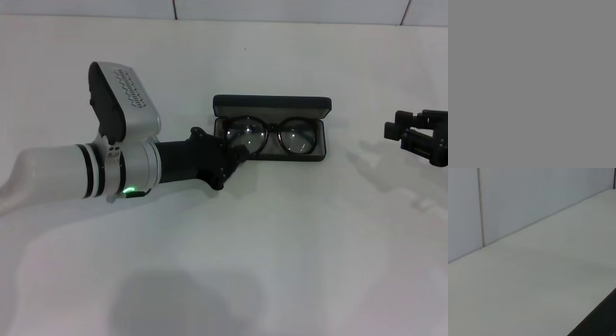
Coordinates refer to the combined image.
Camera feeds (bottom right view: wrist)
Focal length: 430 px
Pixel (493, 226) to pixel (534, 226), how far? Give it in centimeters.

8 centimeters

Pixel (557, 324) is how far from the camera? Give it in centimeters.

36 centimeters

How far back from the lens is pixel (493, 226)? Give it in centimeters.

53 centimeters

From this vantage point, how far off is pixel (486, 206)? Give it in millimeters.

512 millimeters

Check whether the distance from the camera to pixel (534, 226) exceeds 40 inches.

no

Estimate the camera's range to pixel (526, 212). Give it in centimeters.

59 centimeters

